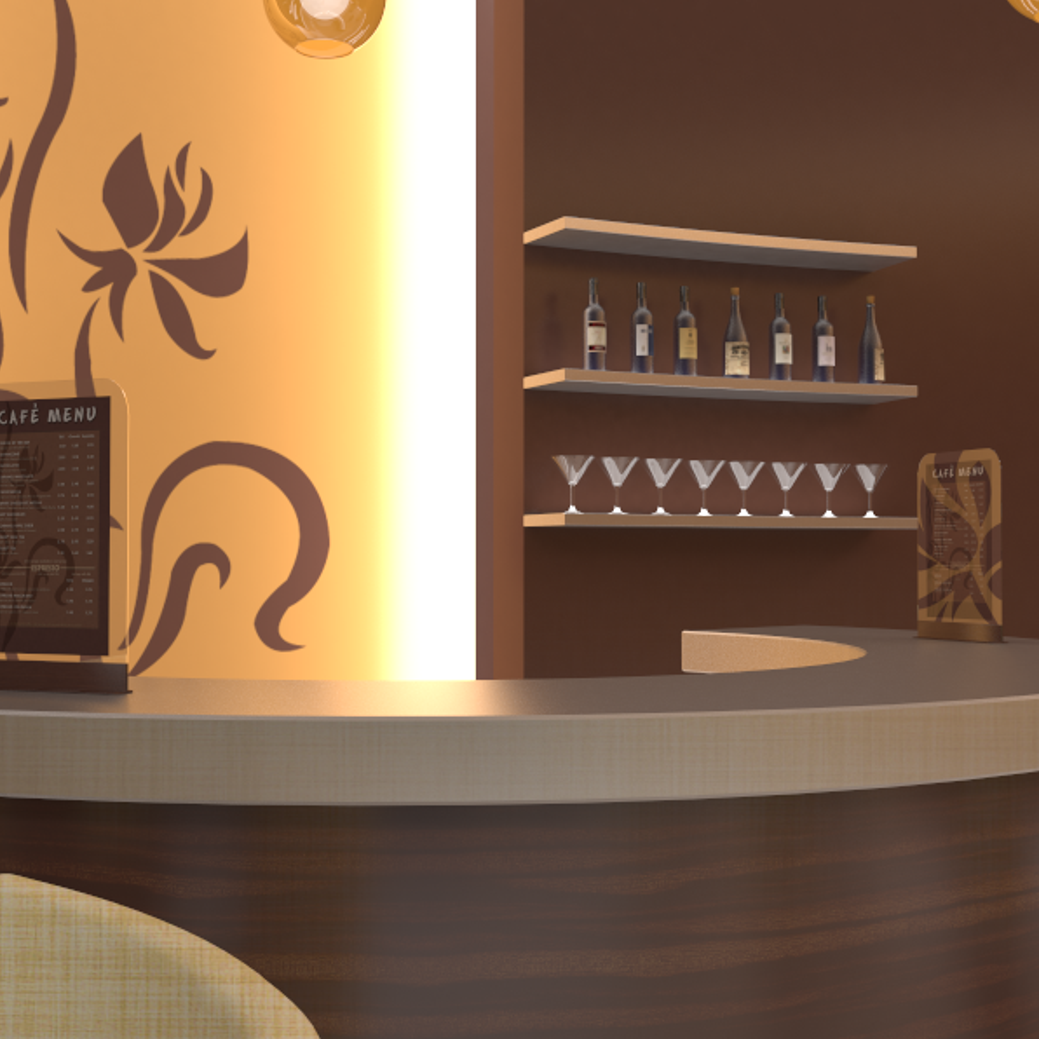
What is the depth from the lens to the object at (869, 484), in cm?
503.8
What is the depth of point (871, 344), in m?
5.00
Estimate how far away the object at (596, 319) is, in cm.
468.2
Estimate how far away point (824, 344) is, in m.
4.95
